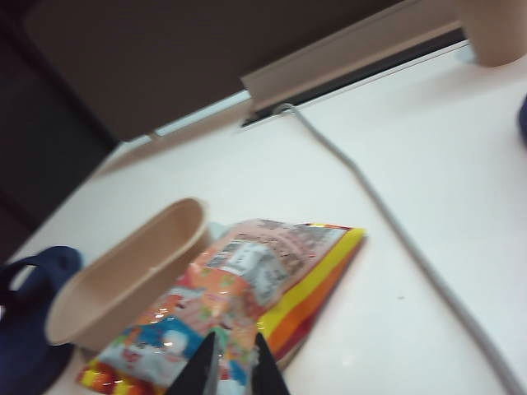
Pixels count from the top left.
<question>For moving the blue slipper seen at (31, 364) to the beige paper cup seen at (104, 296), state the direction in the image: up or down.</question>
<answer>Up</answer>
<question>In this photo, is the gripper on the right or the left side of the beige paper cup?</question>
<answer>Right</answer>
<question>Sideways direction to move the gripper toward the blue slipper?</question>
<answer>Left</answer>
<question>After the gripper moves 20 inches in its pointing direction, are the fingertips short of the point level with the beige paper cup? (yes/no)</question>
<answer>No</answer>
<question>Would 12 inches of travel straight ahead put the fingertips short of the blue slipper? (yes/no)</question>
<answer>No</answer>
